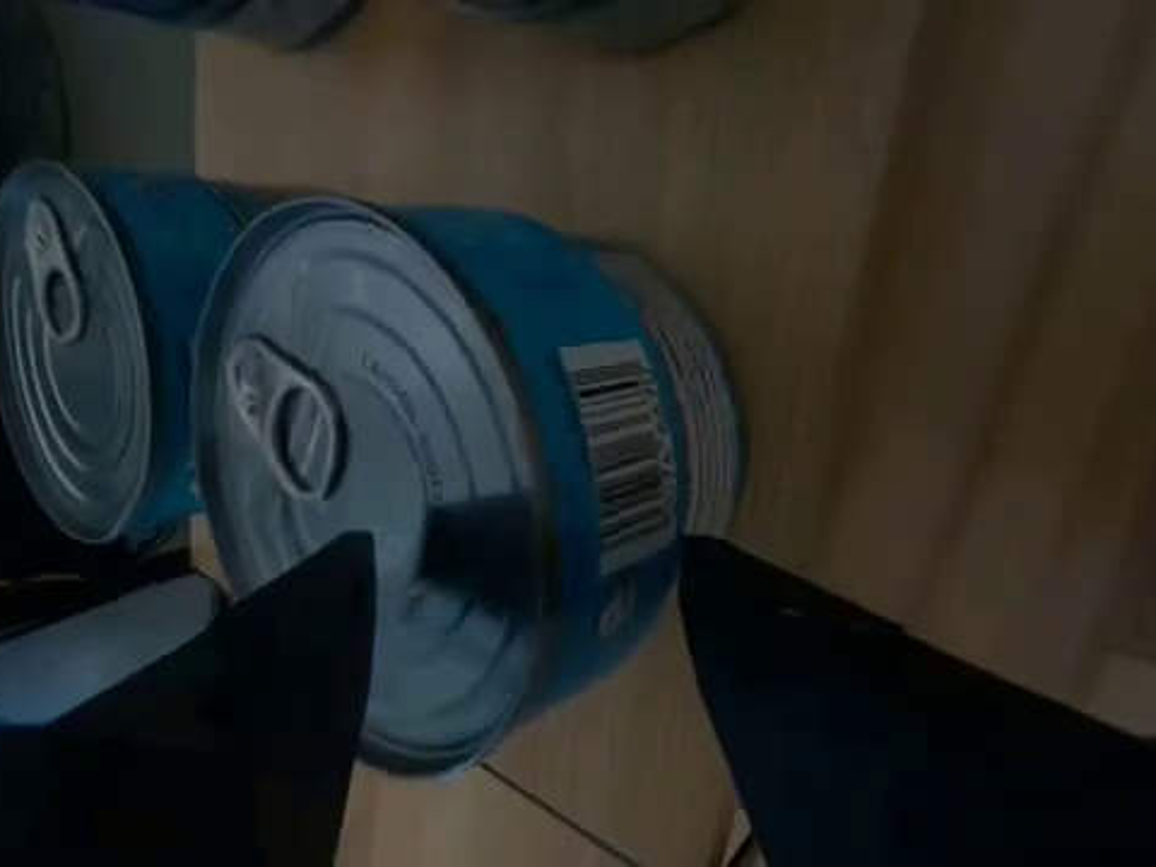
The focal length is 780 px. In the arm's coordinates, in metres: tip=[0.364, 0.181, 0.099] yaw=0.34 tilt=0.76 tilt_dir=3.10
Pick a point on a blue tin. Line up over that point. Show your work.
Blue tin: at (444, 470)
Spot straight below the gripper: (542, 575)
Gap right in the image ≈ -0.007 m
Gap up in the image ≈ 0.015 m
Image right, in the arm's axes = (cos(yaw), sin(yaw)) = (cos(0.34), sin(0.34)) = (0.943, 0.333)
Image up, in the arm's axes = (-sin(yaw), cos(yaw)) = (-0.333, 0.943)
Move = gap right * image right + gap up * image up = -0.007 * (0.943, 0.333) + 0.015 * (-0.333, 0.943) = (-0.012, 0.012) m
Goal = tip + move = (0.364, 0.181) + (-0.012, 0.012) = (0.352, 0.193) m
Distance to move = sqrt((-0.012)^2 + 0.012^2) = 0.017 m
Lined up before moving (within 0.02 m)? 0.017 < 0.02, so yes
